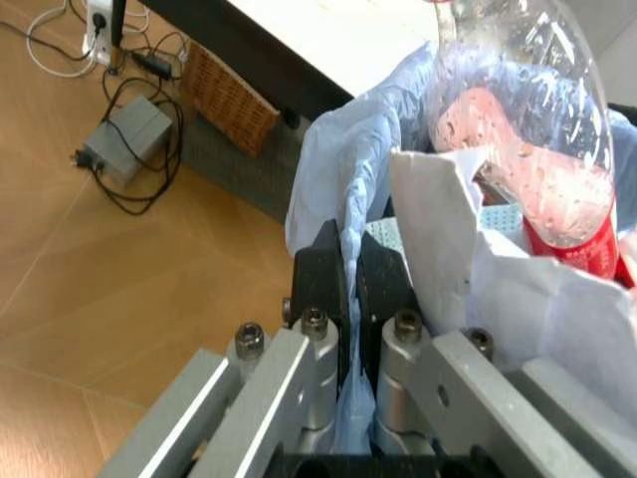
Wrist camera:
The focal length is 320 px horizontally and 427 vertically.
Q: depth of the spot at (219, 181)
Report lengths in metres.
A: 1.114 m.
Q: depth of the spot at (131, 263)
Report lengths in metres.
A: 0.862 m.
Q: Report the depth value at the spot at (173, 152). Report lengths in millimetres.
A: 1078 mm.
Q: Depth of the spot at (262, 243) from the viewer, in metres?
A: 1.101 m.
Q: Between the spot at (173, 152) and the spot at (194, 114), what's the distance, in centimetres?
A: 12.4 cm.
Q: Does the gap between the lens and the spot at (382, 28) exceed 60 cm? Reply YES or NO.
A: NO.
